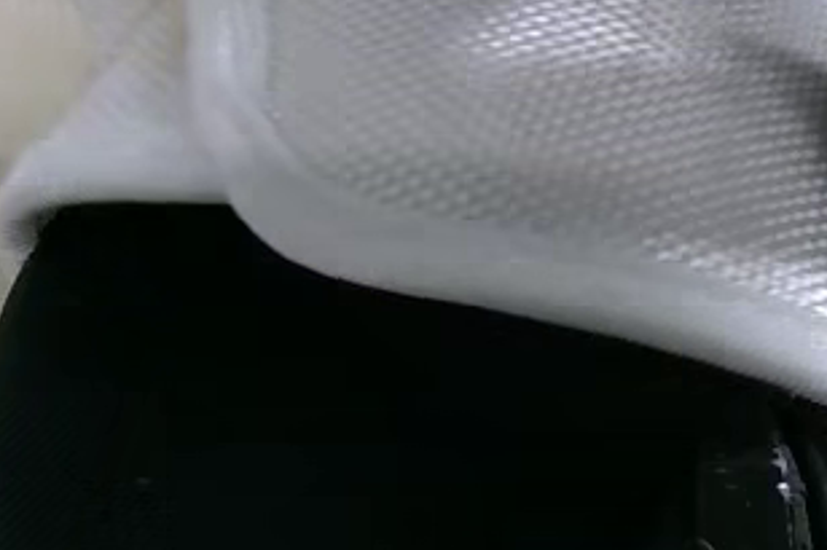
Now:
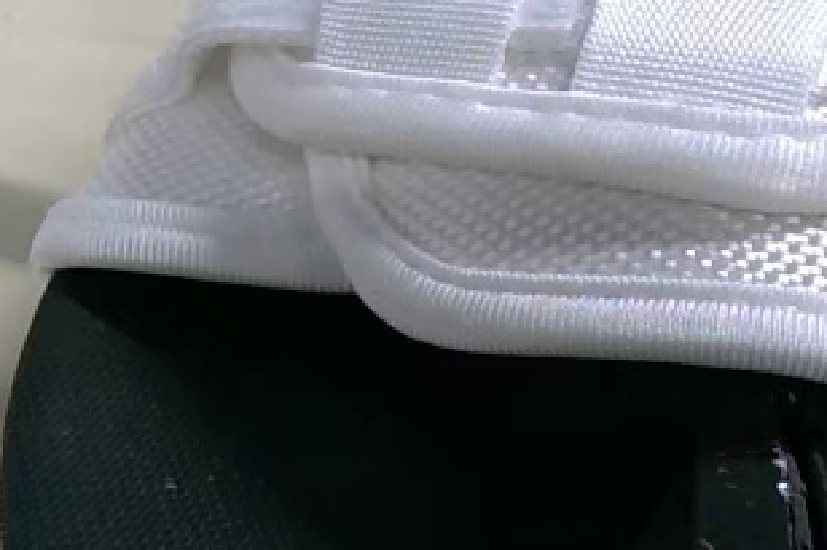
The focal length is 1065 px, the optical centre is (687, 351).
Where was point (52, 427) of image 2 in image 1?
[21, 411]
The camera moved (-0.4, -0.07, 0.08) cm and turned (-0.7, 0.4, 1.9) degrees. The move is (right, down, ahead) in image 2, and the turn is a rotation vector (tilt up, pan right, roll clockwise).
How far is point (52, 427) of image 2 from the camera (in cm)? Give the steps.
Same point in image 1: (21, 411)
Lens distortion: too large to triangulate
Depth ≈ 9.6 cm
